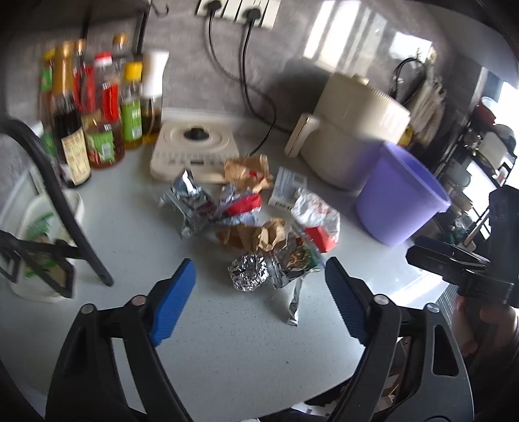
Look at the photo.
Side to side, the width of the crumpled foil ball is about 4.3 centimetres.
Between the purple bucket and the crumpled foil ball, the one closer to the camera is the crumpled foil ball.
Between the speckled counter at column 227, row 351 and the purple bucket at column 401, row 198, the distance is 34.7 centimetres.
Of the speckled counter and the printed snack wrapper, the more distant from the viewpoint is the printed snack wrapper.
